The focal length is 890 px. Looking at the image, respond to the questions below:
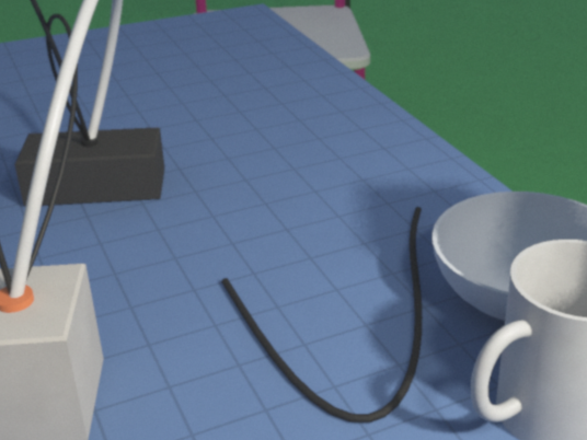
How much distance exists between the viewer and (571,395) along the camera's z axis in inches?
19.96

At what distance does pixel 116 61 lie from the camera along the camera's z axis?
1114mm

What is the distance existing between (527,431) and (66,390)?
27.8 centimetres

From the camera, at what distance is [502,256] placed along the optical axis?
2.313ft

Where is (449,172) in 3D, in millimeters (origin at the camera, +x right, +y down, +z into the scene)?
(149, -46, 844)

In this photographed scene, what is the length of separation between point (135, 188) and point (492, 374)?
37.2cm

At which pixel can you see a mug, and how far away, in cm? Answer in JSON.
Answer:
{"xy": [566, 356], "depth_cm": 49.4}

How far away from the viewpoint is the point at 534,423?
52.9 cm

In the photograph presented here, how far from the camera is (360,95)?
1006 mm

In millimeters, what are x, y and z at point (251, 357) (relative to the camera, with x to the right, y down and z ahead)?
(-29, 96, 624)

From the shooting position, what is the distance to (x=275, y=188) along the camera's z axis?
828mm

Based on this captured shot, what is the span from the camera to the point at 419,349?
24.30 inches

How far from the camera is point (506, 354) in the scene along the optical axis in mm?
536
